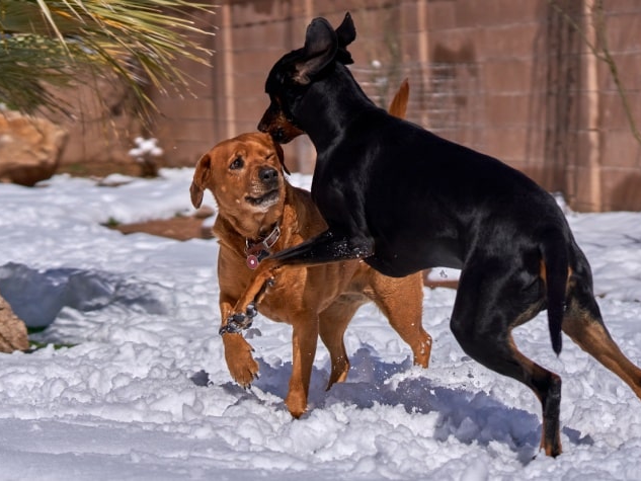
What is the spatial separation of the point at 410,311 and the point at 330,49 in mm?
1429

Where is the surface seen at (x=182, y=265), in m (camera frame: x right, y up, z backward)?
(-1.03, -0.19, -9.36)

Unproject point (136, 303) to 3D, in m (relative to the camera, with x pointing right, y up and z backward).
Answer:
(-1.16, -0.39, -7.88)

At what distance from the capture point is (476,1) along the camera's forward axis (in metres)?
11.2

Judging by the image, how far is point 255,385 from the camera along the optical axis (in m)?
5.50

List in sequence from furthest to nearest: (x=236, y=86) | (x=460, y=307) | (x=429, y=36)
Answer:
(x=236, y=86)
(x=429, y=36)
(x=460, y=307)

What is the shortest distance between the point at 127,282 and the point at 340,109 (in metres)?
4.18

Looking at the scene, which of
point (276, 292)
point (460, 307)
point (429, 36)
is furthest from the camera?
point (429, 36)

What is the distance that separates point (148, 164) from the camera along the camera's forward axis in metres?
15.7

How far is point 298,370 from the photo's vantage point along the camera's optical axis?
4769 millimetres

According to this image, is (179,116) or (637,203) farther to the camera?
(179,116)

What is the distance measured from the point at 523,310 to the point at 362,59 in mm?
9049

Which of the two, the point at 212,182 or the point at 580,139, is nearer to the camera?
the point at 212,182

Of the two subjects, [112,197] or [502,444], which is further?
[112,197]

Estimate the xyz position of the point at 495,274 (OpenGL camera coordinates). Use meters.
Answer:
(0.54, -0.11, -3.91)

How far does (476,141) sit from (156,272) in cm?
373

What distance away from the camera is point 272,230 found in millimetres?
4758

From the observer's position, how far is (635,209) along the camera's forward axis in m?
10.1

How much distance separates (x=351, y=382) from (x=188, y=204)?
7.40m

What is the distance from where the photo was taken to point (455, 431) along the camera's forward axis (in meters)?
4.52

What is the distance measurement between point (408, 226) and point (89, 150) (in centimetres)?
1158

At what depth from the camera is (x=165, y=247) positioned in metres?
10.3

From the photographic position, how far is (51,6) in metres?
6.34
